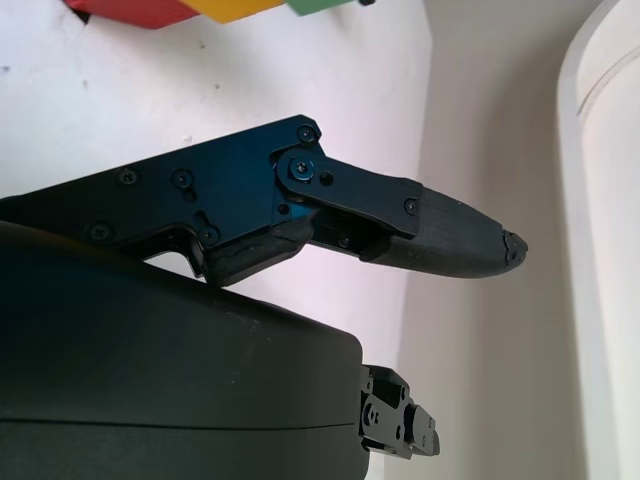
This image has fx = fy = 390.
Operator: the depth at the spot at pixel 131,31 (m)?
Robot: 0.214 meters
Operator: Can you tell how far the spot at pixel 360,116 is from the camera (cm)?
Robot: 53.8 centimeters
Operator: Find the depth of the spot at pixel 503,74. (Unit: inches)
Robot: 35.9 inches
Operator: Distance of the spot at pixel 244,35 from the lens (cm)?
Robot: 30.6 centimeters
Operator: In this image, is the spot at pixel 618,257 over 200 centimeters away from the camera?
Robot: nope
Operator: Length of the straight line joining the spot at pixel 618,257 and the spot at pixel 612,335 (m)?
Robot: 0.158 meters
